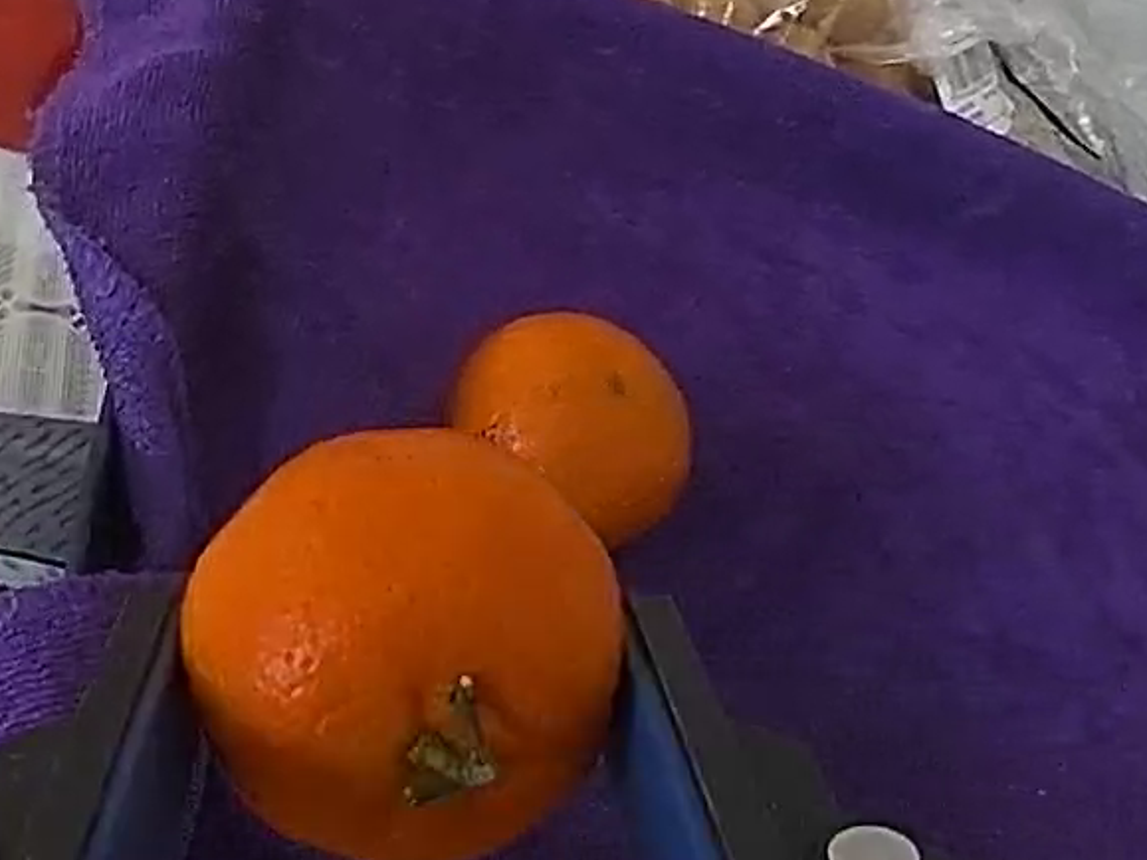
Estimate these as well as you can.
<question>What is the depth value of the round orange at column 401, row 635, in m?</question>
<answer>0.095 m.</answer>
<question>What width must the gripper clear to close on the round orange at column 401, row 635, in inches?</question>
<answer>About 1.5 in, judging by the image.</answer>
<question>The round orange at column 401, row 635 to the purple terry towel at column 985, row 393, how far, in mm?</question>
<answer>Close to 220 mm.</answer>
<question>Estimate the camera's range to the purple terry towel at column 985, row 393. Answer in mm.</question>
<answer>Maybe 265 mm.</answer>
